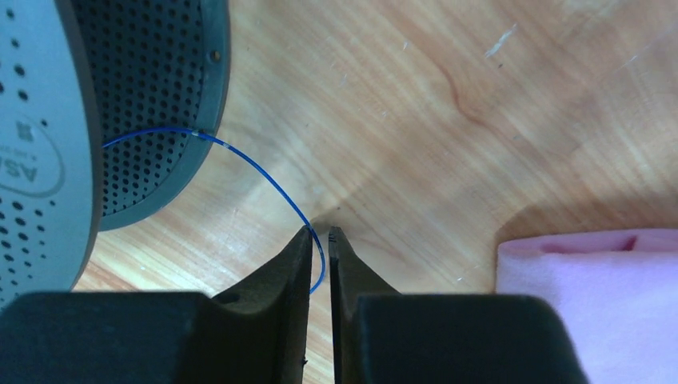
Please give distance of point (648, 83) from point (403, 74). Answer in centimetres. 8
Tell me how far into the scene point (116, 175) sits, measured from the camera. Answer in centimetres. 15
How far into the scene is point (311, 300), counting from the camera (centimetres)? 17
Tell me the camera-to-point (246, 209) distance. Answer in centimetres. 15
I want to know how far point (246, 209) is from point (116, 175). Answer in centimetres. 6
